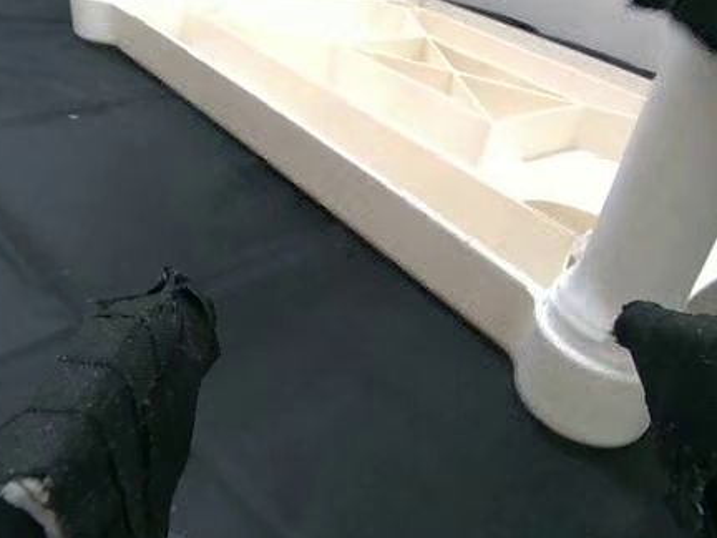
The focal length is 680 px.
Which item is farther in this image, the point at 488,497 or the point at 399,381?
the point at 399,381

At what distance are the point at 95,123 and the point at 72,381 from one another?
1.073 feet

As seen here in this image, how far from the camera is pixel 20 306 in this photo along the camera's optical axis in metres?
0.237

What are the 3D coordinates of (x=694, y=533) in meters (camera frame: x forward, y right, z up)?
(0.082, 0.041, -0.032)

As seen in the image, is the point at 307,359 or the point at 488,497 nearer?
the point at 488,497

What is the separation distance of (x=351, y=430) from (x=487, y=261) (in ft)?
0.272

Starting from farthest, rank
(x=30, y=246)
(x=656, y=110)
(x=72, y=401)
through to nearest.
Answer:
(x=30, y=246)
(x=656, y=110)
(x=72, y=401)

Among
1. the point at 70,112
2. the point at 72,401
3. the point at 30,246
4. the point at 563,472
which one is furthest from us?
the point at 70,112

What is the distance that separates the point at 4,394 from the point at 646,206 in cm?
19.2

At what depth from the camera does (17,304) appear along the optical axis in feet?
0.780

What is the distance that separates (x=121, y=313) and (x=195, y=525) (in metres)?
0.109

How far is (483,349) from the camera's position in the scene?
0.811 ft

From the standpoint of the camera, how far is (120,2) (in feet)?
1.547

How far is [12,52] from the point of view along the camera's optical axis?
1.446 ft

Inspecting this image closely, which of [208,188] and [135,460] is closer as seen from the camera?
[135,460]

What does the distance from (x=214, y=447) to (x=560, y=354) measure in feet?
0.342

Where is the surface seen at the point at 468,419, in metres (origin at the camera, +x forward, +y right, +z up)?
(0.218, 0.035, -0.048)

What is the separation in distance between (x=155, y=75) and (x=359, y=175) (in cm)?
21.3

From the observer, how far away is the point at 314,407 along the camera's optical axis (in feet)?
0.702

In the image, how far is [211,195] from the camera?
0.318 meters

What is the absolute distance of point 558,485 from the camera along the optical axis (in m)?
0.199

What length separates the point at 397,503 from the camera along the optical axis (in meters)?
0.188

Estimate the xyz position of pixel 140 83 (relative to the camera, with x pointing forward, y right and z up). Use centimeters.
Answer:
(42.2, -13.7, 11.6)
